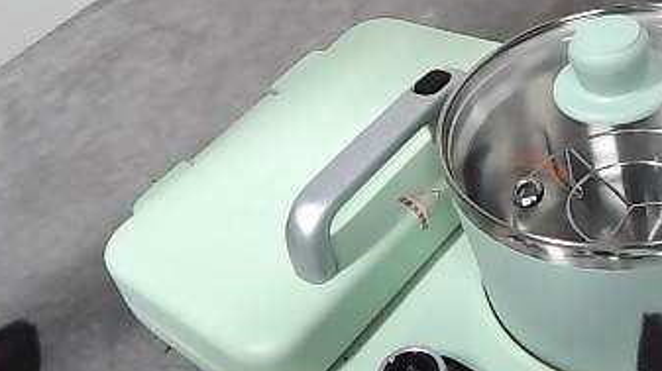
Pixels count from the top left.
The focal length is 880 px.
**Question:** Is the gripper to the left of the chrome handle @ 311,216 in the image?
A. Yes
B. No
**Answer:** B

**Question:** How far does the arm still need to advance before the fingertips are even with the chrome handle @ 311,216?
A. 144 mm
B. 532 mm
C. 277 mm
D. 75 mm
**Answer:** C

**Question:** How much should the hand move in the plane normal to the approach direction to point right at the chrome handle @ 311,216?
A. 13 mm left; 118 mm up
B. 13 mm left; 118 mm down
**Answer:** B

